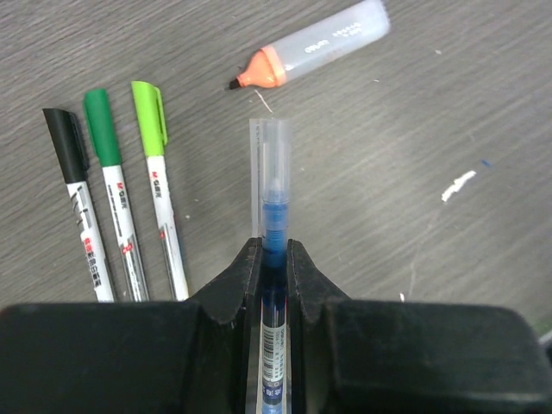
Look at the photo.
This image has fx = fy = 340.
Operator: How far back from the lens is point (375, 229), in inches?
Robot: About 9.3 inches
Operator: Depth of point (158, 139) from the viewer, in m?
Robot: About 0.193 meters
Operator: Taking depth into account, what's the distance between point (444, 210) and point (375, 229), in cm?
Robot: About 5.5 centimeters
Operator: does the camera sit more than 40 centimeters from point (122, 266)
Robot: No
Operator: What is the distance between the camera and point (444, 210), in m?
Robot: About 0.243 meters
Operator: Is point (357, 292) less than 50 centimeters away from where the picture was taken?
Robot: Yes
